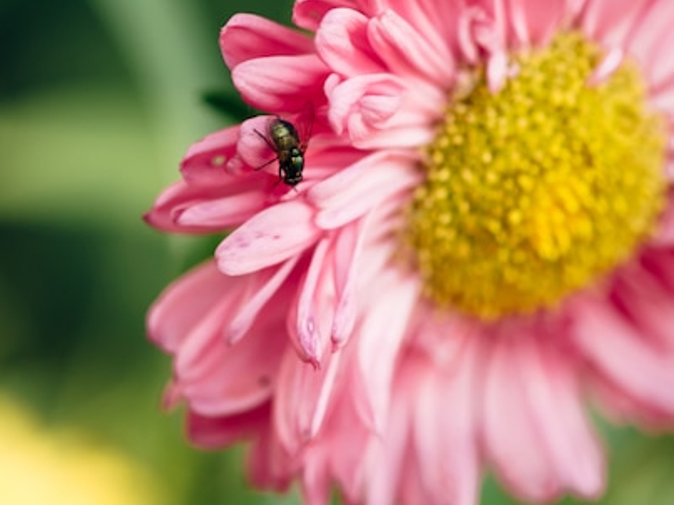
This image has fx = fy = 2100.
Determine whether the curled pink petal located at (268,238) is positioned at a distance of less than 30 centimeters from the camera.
yes
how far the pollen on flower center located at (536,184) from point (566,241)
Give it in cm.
0.5
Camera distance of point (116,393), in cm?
20.9
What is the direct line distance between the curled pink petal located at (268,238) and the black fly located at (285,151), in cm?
0.6
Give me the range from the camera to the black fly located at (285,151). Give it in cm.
13.2
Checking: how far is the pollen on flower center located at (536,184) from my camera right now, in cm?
15.2
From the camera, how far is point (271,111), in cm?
13.3
